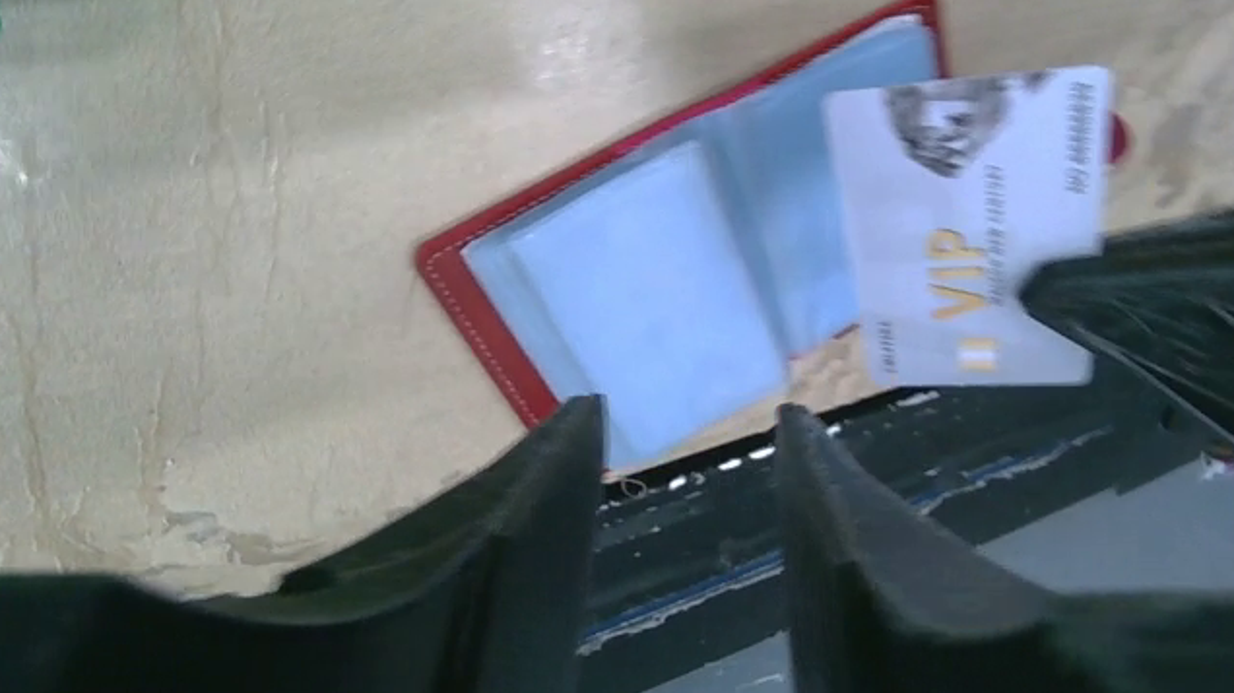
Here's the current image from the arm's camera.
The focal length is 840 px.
> Planning a pinch grasp on the white credit card located at 969,154: how wide is it in centimeters? Reply in plain English.
Around 5.4 cm across.
